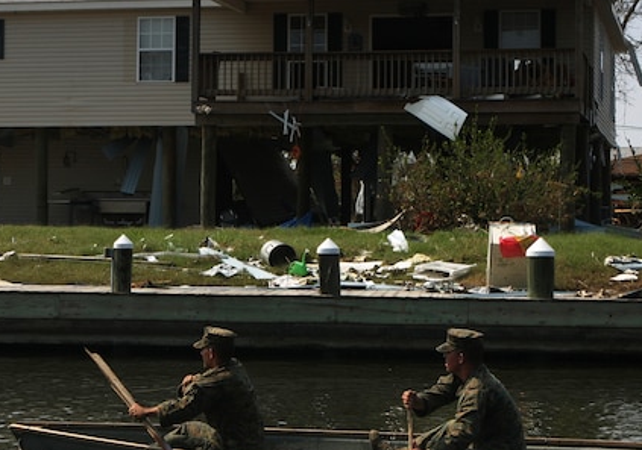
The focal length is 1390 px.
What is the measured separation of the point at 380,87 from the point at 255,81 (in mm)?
2830

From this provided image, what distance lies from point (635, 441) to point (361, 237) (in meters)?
12.5

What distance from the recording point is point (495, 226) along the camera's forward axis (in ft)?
73.1

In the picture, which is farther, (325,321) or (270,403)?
(325,321)

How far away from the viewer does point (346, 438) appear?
12.6 metres

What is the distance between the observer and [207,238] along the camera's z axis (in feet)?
81.9

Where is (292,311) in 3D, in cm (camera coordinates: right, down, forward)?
(-41, 123, 1975)

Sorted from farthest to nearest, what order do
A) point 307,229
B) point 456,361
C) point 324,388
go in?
point 307,229
point 324,388
point 456,361

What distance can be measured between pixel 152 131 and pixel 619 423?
63.9 ft

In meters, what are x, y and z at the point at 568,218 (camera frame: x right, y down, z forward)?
(4.71, -0.12, 26.84)

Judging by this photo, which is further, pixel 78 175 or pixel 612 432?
pixel 78 175

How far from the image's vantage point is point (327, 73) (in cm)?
2923

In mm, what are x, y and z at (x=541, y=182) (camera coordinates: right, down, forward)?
(3982, -770, 25495)

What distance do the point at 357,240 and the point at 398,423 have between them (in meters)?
9.95

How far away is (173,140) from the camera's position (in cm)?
3241

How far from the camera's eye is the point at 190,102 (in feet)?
104

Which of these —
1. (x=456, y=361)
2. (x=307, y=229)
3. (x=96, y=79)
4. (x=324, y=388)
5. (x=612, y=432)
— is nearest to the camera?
(x=456, y=361)

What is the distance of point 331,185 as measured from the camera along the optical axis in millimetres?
34872

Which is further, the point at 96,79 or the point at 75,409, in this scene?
the point at 96,79

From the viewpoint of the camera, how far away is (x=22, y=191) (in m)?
35.4

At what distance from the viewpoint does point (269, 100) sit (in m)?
29.4

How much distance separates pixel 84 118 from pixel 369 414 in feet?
60.0

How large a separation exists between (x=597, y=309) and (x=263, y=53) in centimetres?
1140
